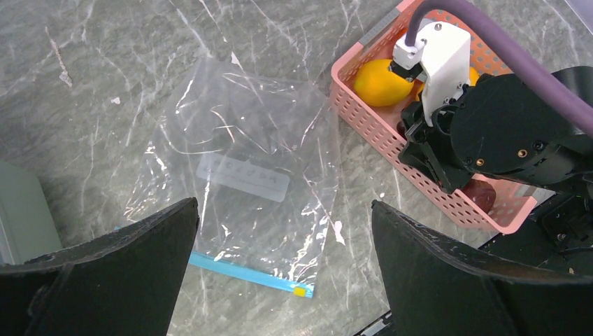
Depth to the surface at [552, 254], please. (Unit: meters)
0.436 m.
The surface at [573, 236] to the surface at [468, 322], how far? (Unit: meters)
0.528 m.
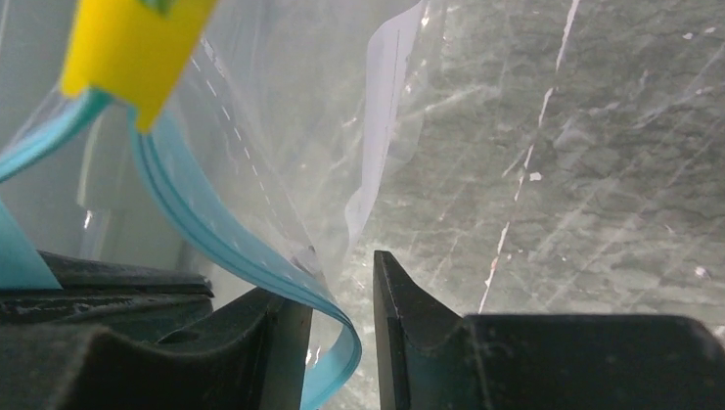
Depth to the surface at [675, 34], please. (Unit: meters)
0.264 m.
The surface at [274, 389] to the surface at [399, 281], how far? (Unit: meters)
0.040 m.
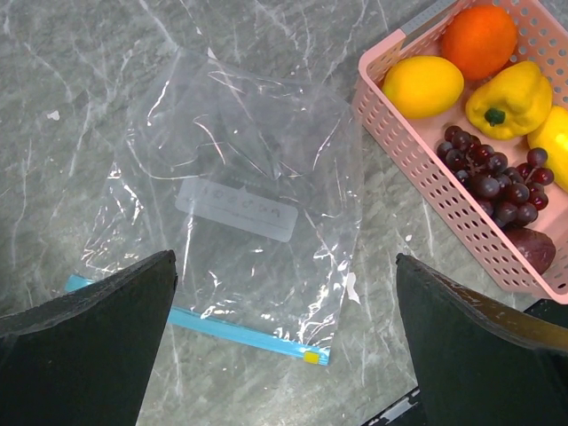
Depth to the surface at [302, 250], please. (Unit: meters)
0.402 m.
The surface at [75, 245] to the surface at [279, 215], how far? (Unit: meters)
0.205 m.
